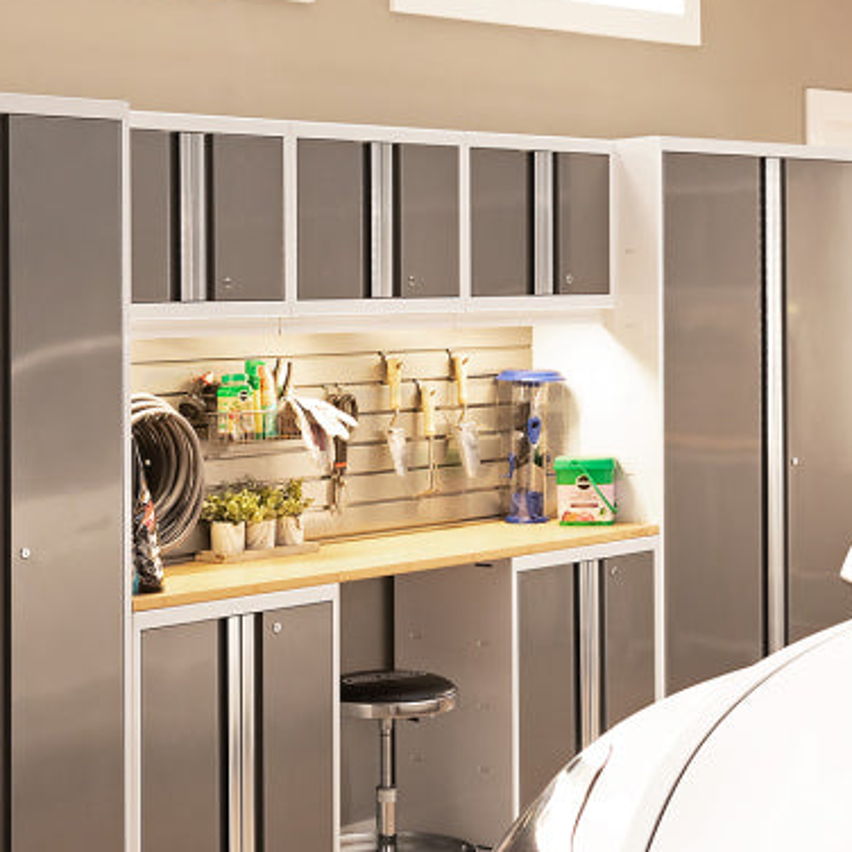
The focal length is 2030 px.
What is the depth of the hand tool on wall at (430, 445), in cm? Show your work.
Edge pixels: (426, 383), (431, 494)
Real size ≈ 28.0 cm
Size in pixels = sqrt((431 - 426)^2 + (494 - 383)^2) = 111 px
Distance from the camera = focal length * real size / size in pixels = 2030 * 28.0 / 111 = 512.1 cm
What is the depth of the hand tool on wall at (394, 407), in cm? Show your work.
Edge pixels: (393, 355), (397, 475)
Real size ≈ 29.8 cm
Size in pixels = sqrt((397 - 393)^2 + (475 - 355)^2) = 120 px
Distance from the camera = focal length * real size / size in pixels = 2030 * 29.8 / 120 = 504.1 cm
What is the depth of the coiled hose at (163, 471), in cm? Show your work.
Edge pixels: (148, 394), (174, 546)
Real size ≈ 32.7 cm
Size in pixels = sqrt((174 - 148)^2 + (546 - 394)^2) = 154 px
Distance from the camera = focal length * real size / size in pixels = 2030 * 32.7 / 154 = 431.0 cm
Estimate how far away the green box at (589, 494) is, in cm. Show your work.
Edge pixels: (585, 457), (585, 525)
Real size ≈ 16.8 cm
Size in pixels = 525 - 457 = 68 px
Distance from the camera = focal length * real size / size in pixels = 2030 * 16.8 / 68 = 501.5 cm
